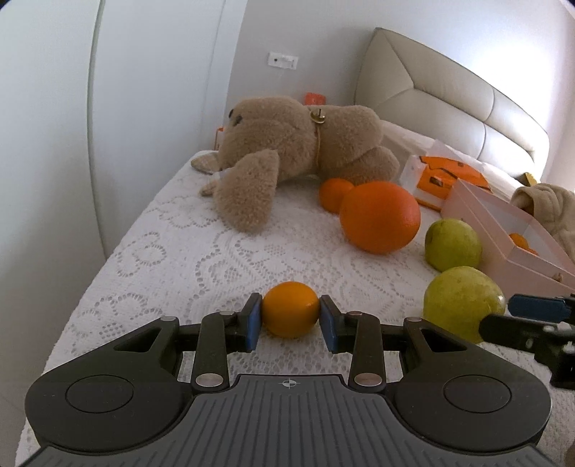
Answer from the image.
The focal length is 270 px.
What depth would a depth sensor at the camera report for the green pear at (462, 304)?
Depth: 13.7cm.
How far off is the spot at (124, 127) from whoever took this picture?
Looks like 47.4cm.
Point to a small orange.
(290, 309)
